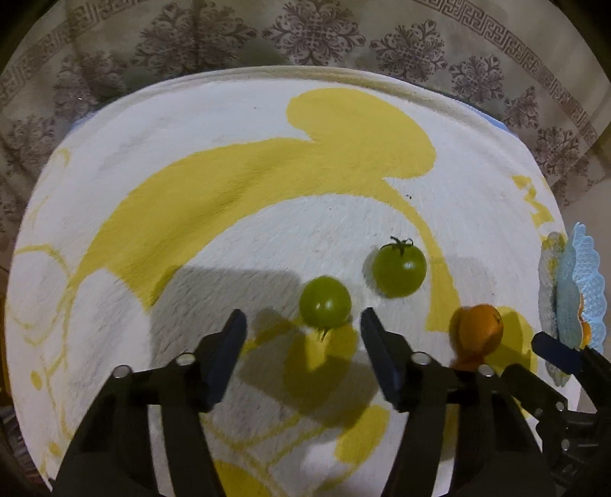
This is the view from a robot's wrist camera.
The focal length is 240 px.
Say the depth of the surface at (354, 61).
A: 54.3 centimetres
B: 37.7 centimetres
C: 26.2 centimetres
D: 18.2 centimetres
C
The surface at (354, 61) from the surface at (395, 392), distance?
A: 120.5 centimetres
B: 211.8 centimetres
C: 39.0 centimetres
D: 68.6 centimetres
C
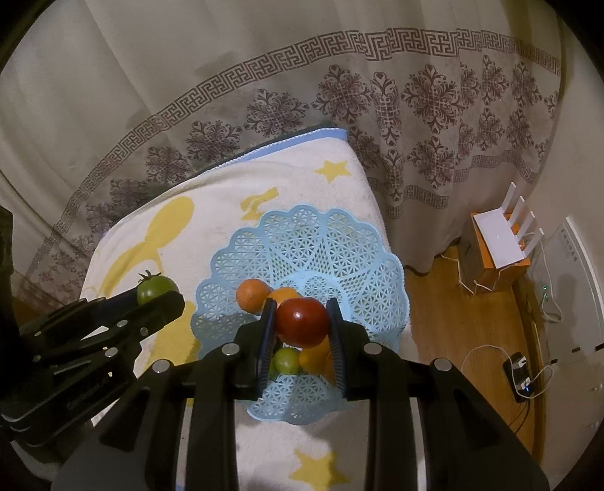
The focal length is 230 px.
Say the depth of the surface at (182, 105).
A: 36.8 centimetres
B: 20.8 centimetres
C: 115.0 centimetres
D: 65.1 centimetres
A
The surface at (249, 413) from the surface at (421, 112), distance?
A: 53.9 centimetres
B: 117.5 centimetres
A
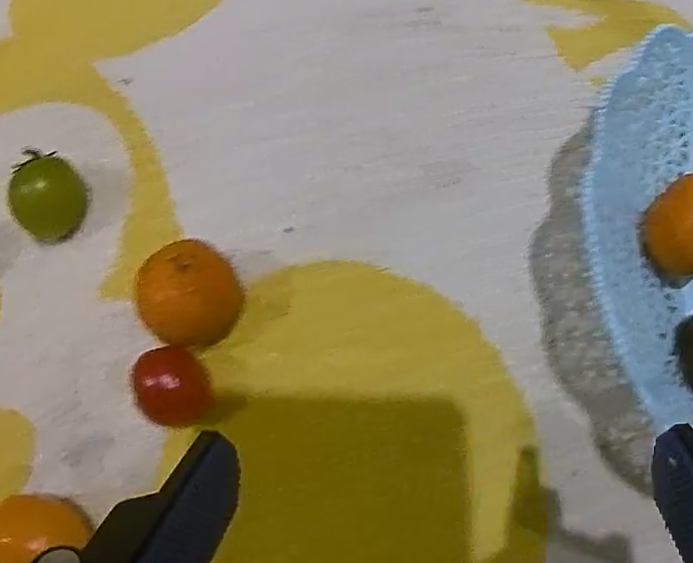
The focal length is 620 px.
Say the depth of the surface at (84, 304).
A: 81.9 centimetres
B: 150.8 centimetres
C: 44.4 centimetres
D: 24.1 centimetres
D
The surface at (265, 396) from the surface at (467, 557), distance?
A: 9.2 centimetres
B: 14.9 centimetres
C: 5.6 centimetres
A
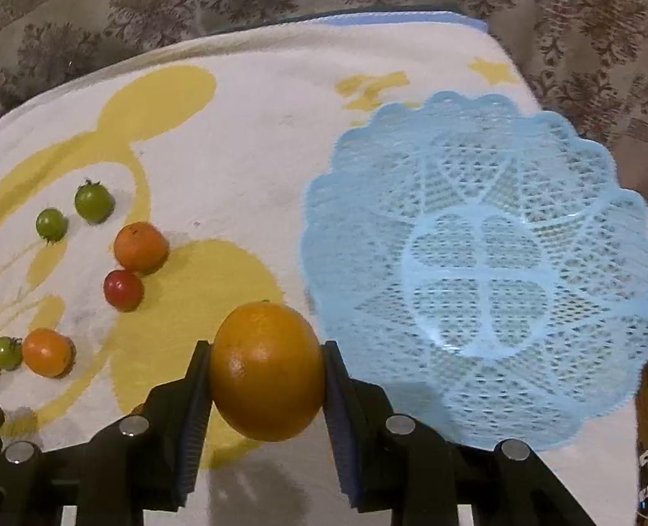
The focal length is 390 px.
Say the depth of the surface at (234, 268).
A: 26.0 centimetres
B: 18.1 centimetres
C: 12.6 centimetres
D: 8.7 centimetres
A
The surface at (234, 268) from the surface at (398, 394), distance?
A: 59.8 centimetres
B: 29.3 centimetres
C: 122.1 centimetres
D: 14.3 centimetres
D
